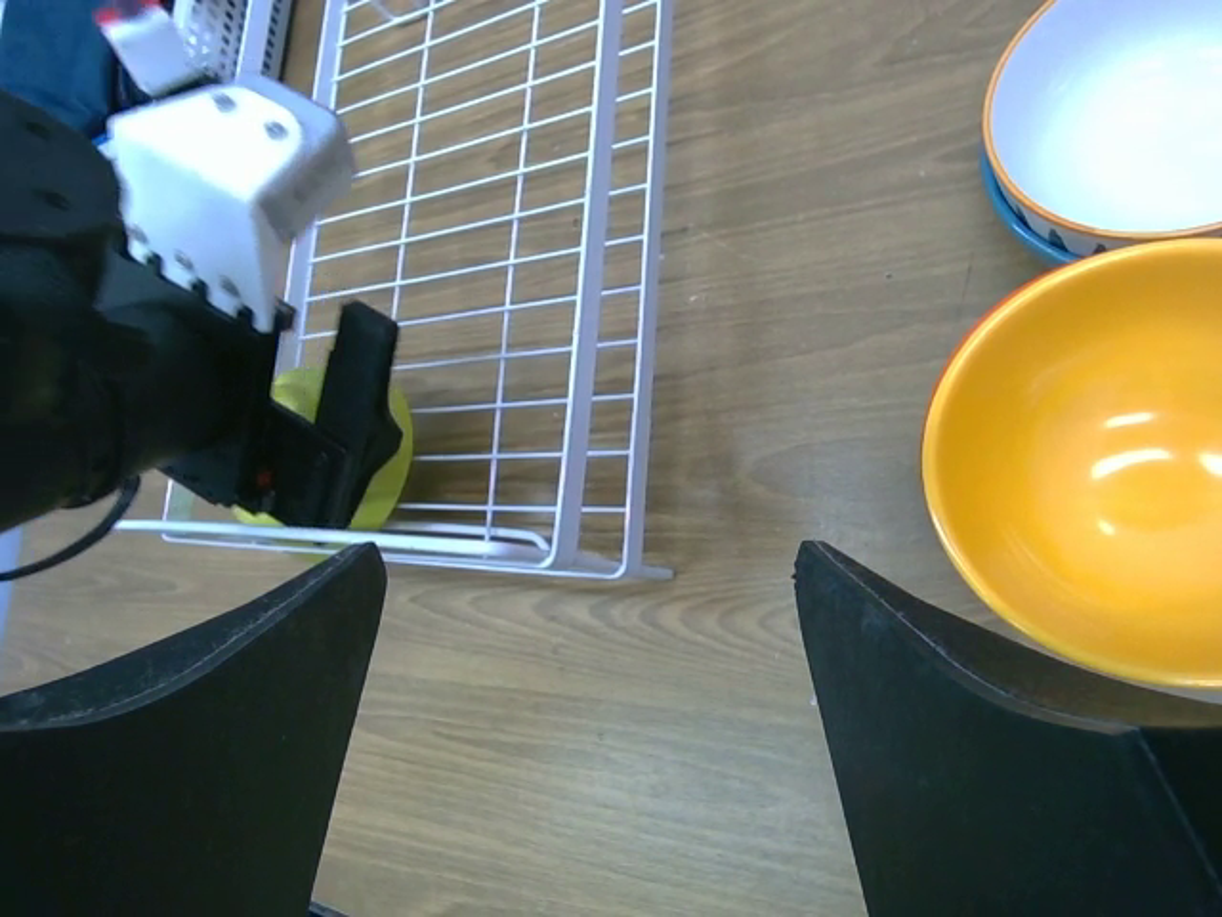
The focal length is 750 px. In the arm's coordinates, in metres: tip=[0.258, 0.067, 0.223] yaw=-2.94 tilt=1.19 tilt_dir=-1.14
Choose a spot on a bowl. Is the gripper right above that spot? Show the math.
Bowl: pixel (1072, 449)
Where the gripper would land: (845, 609)
Error right in the picture ≈ 0.091 m
Error up in the picture ≈ 0.039 m
Picture right, in the arm's axes = (cos(yaw), sin(yaw)) = (cos(-2.94), sin(-2.94)) = (-0.980, -0.200)
Picture up, in the arm's axes = (-sin(yaw), cos(yaw)) = (0.200, -0.980)
Move = error right · picture right + error up · picture up = 0.091 · (-0.980, -0.200) + 0.039 · (0.200, -0.980) = (-0.081, -0.056) m
Target = tip + move = (0.258, 0.067) + (-0.081, -0.056) = (0.177, 0.011) m
Distance to move = √((-0.081)² + (-0.056)²) = 0.098 m
Lined up (within 0.02 m)? 0.098 ≥ 0.02, so no
